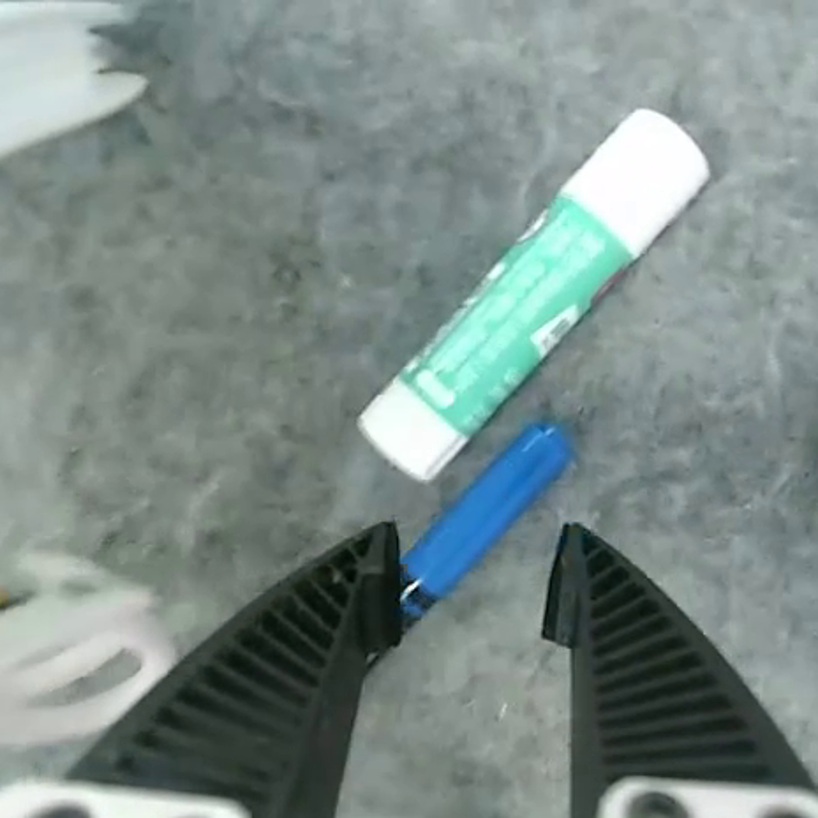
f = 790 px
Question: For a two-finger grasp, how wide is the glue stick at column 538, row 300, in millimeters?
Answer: 19 millimetres.

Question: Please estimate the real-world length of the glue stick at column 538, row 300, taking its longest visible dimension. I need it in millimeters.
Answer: 83 millimetres.

